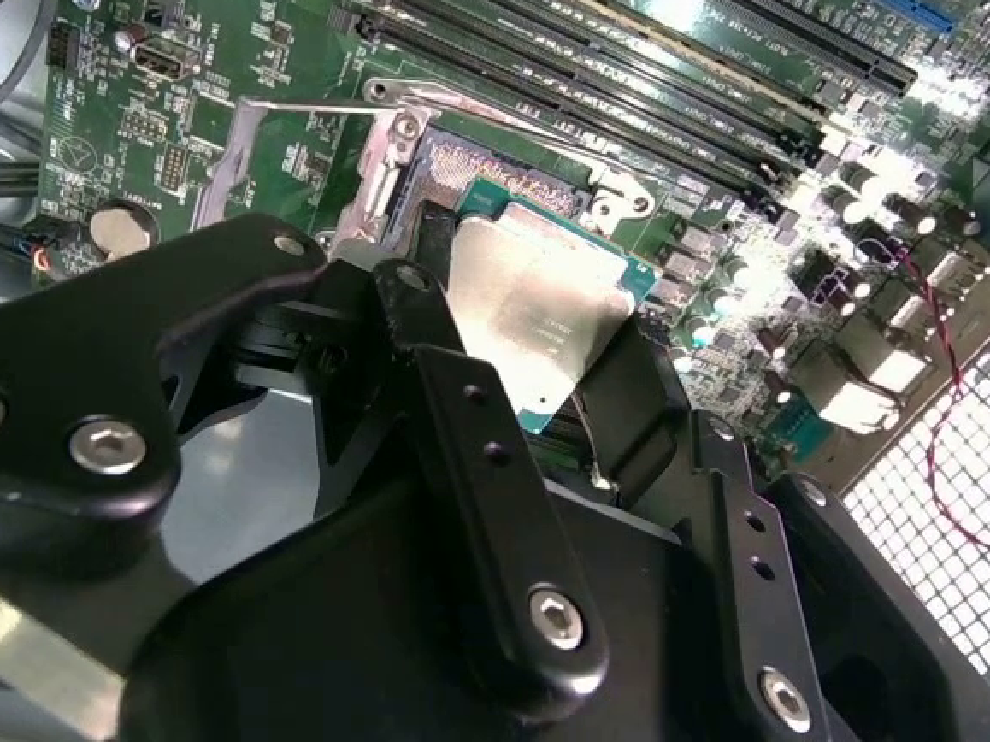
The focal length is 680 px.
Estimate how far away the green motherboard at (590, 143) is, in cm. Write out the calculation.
Physical size ~ 29.7 cm
Edges: (51, 44), (964, 212)
Apparent size = sqrt((964 - 51)**2 + (212 - 44)**2) = 928 px
Depth = focal length * physical size / apparent size = 680 * 29.7 / 928 = 21.8 cm
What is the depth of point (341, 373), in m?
0.112
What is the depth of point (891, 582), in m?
0.099
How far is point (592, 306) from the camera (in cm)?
14.7
